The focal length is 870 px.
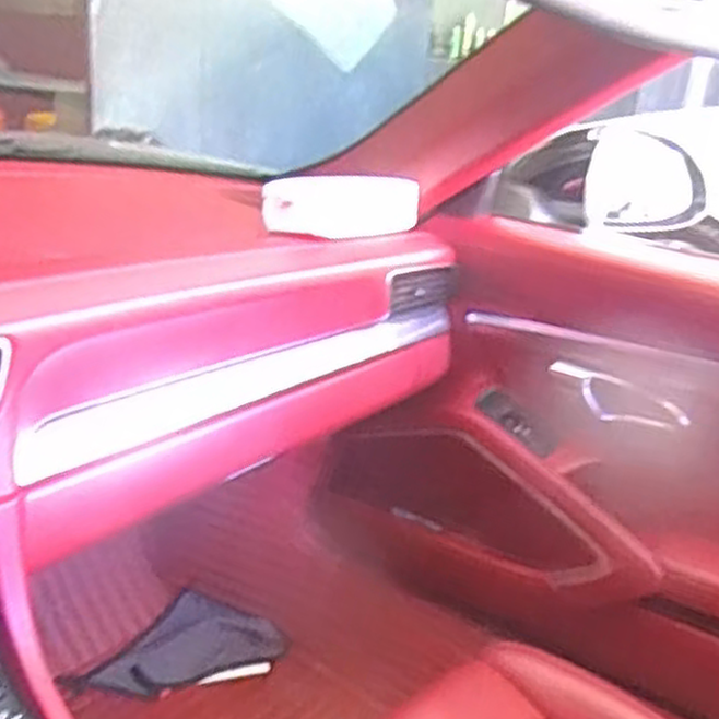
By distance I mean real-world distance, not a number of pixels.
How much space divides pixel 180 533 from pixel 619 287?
26.58 inches

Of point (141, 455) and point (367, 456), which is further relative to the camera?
point (367, 456)

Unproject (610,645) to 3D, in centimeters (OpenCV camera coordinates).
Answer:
(31.3, 35.7, 106.8)

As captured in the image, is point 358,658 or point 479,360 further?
point 358,658

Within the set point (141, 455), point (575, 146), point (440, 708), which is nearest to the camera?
point (141, 455)

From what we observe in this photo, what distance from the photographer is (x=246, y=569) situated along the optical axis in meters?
1.219

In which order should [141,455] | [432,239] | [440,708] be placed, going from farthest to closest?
[432,239]
[440,708]
[141,455]

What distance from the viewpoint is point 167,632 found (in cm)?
120.7

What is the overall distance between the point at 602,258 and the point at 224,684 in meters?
0.735

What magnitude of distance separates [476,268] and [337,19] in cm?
32.7

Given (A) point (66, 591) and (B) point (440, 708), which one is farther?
(A) point (66, 591)

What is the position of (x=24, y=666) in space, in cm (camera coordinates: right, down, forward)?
(-22.7, 20.8, 60.0)

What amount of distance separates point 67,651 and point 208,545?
0.219 m

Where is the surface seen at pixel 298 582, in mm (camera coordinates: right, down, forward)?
(-83, 307, 1197)

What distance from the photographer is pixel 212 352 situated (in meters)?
0.730

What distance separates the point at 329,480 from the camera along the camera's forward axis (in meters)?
1.165

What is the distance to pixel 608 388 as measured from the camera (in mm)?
918

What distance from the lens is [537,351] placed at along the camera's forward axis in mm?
990

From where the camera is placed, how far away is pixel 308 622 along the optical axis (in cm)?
119.3

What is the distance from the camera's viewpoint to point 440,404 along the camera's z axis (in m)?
1.054

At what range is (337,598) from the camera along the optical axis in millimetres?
1180

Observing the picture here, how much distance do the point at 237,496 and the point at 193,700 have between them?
0.871 feet

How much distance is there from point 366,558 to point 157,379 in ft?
1.784
